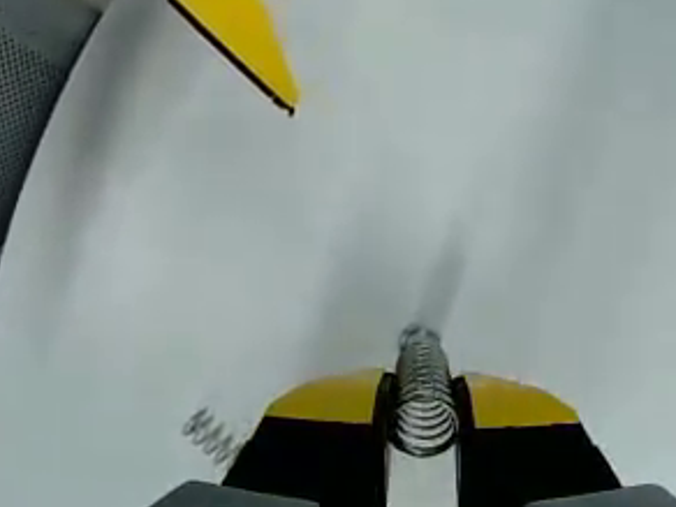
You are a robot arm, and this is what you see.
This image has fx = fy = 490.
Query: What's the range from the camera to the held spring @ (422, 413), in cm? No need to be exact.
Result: Around 11 centimetres.
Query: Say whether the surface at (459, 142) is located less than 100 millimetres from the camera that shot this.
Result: no
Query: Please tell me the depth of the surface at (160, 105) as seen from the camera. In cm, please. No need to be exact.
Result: 23 centimetres, roughly.
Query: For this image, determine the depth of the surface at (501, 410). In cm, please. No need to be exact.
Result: Estimated at 9 centimetres.
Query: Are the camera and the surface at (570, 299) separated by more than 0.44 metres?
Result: no
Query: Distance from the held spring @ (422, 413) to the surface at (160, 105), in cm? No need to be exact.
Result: It's about 20 centimetres.
